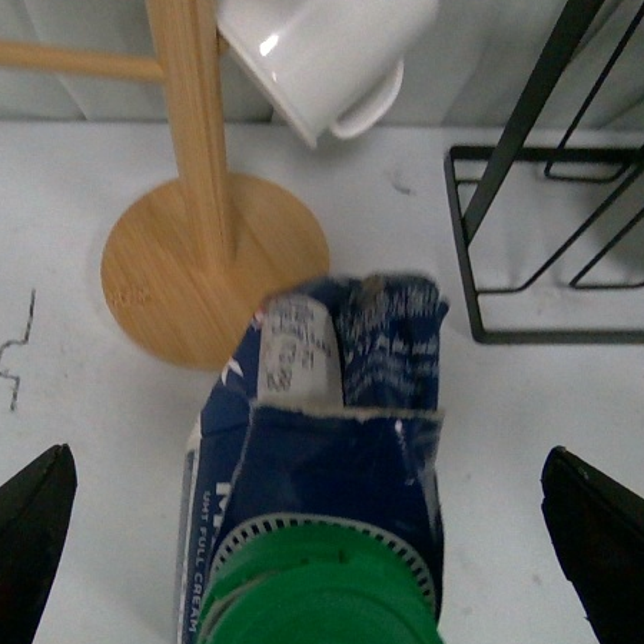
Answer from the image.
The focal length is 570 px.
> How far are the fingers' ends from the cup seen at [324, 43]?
Around 148 millimeters.
